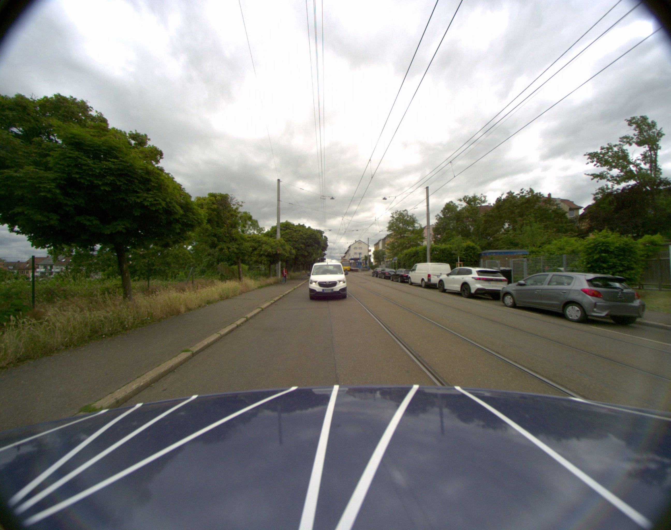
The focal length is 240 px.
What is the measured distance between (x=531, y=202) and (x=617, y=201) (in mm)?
19244

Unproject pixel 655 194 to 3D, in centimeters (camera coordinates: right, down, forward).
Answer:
(4964, -1139, 3672)

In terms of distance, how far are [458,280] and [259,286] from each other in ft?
41.5

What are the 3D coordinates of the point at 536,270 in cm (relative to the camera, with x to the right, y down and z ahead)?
(1256, 19, 1484)

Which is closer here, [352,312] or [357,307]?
[352,312]

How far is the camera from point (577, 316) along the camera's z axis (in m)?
6.91

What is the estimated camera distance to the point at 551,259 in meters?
13.8

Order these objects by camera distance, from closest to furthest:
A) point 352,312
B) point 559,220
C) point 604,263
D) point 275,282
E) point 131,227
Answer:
1. point 131,227
2. point 352,312
3. point 604,263
4. point 275,282
5. point 559,220

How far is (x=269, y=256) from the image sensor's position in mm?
19900

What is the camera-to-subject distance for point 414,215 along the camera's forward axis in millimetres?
44005

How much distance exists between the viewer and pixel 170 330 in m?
6.17

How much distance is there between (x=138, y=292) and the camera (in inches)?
307

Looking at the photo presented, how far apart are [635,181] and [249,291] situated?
6707 centimetres

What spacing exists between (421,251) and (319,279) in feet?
67.4

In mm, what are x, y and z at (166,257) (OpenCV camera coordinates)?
(-13382, -766, 18485)

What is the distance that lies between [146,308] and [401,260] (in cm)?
3224

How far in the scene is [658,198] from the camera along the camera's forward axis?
1591 inches

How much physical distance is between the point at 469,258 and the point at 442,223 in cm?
3535

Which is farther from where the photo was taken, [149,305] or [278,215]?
[278,215]

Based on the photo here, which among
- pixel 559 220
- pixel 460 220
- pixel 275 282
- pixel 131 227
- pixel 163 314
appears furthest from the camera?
pixel 460 220

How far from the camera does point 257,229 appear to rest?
45608mm

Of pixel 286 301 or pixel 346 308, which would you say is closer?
pixel 346 308

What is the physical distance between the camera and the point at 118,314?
5811 mm
